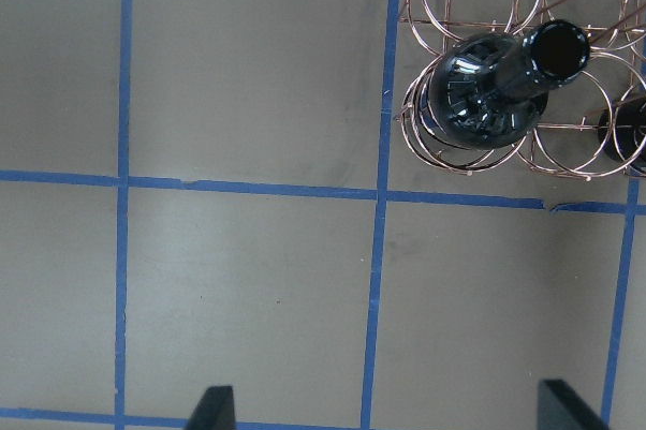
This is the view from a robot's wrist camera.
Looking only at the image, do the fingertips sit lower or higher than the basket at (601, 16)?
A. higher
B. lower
B
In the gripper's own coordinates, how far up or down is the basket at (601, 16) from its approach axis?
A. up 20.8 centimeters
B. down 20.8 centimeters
A
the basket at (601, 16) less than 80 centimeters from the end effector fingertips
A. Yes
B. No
A
